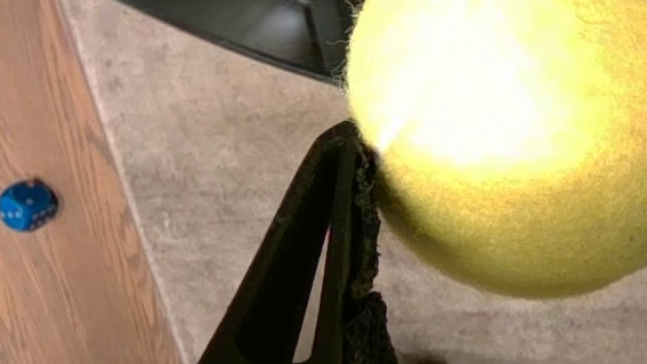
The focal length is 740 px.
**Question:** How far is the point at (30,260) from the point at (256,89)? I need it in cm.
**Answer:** 50.7 cm

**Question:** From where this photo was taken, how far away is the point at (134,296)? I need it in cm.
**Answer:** 103.8 cm

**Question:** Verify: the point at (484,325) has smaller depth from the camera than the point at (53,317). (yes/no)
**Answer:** Yes

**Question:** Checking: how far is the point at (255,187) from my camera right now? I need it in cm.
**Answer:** 85.2 cm

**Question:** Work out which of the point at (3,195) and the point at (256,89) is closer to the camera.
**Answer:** The point at (256,89)

